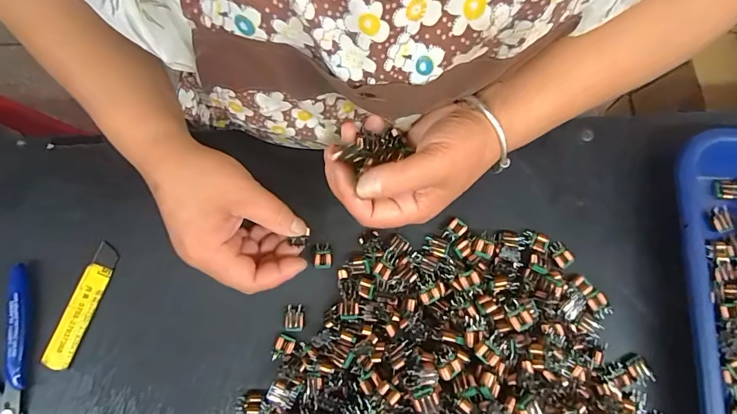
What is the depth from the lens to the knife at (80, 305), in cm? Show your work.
Edges: (111, 245), (51, 369)
True size parallel to the image plane ≈ 10.8 cm
Apparent size = √((111 - 51)² + (369 - 245)²) = 138 px
Focal length ≈ 410 px
Distance from the camera = focal length · true size / apparent size = 410 · 10.8 / 138 = 32.1 cm
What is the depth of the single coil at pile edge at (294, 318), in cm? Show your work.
Edges: (293, 304), (293, 332)
True size parallel to the image plane ≈ 2.2 cm
Apparent size = 332 - 304 = 28 px
Distance from the camera = focal length · true size / apparent size = 410 · 2.2 / 28 = 32.2 cm
